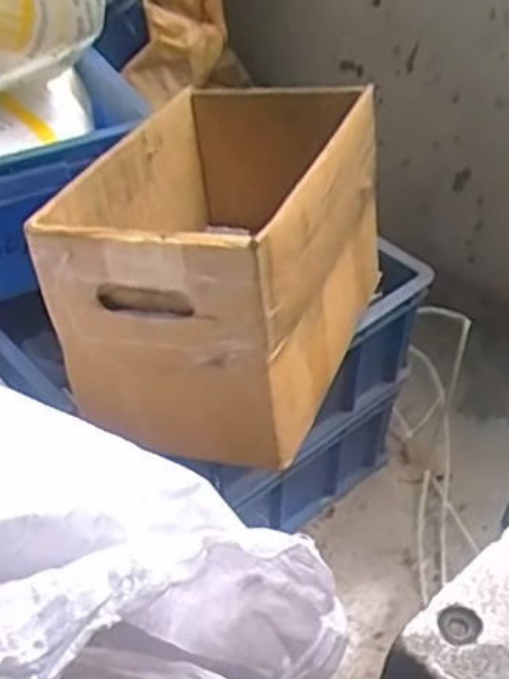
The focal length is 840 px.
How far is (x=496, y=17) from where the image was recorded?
1091 mm

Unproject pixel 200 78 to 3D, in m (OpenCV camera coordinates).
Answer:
(-0.071, -0.341, 1.138)

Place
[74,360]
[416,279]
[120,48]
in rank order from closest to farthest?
[74,360] < [416,279] < [120,48]

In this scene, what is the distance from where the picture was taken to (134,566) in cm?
40.4

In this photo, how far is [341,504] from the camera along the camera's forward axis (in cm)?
100.7

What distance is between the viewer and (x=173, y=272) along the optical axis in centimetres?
59.0

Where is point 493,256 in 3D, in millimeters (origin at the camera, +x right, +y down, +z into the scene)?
(350, -119, 1253)

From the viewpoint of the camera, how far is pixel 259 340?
59.4cm

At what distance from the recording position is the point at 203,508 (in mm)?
514

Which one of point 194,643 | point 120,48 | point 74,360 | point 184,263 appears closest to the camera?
point 194,643

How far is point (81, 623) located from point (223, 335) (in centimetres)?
25.7

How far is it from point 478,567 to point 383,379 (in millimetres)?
489

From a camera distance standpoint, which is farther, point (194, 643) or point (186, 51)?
point (186, 51)

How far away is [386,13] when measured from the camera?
1.199 metres

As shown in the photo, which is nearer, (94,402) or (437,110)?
(94,402)

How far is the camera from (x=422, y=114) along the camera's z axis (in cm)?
123.1

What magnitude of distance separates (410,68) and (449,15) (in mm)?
92

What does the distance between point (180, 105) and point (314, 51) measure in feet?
1.845

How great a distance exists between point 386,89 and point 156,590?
1000 mm

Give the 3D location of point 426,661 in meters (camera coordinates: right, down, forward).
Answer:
(0.086, 0.161, 0.412)

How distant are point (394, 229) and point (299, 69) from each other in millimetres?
290

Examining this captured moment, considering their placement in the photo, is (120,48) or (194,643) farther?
(120,48)

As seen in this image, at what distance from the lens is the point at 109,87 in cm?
95.2
